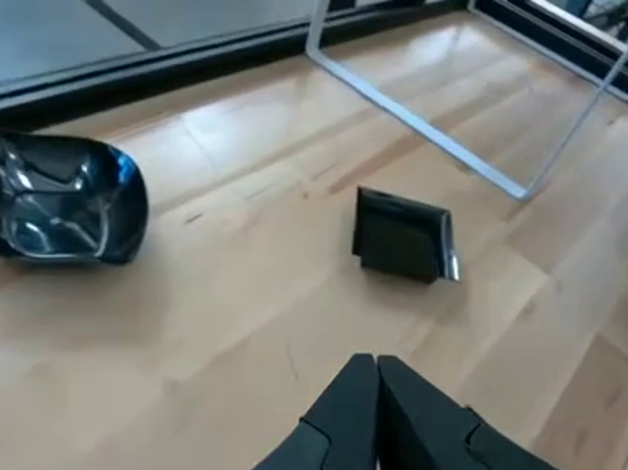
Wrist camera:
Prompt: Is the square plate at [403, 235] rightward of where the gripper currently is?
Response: yes

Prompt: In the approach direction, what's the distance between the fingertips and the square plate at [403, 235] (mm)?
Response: 216 mm along the approach axis.

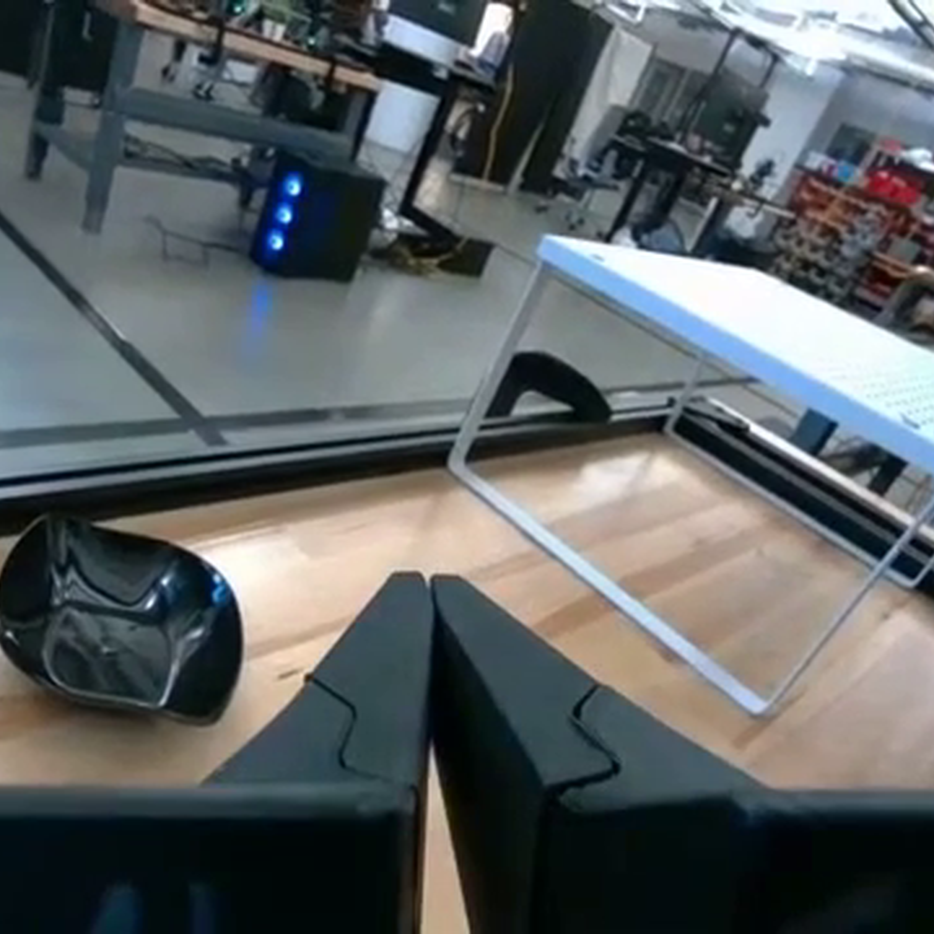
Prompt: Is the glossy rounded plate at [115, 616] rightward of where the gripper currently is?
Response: no

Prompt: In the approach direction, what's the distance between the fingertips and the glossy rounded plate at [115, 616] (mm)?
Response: 167 mm along the approach axis.

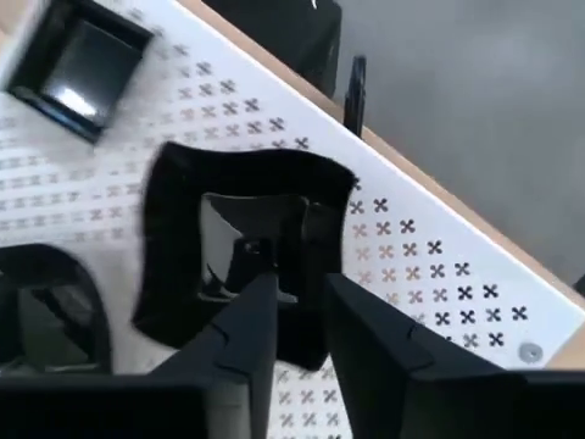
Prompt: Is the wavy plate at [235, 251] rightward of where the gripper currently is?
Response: no

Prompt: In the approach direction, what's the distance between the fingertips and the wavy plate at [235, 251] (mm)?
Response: 53 mm along the approach axis.

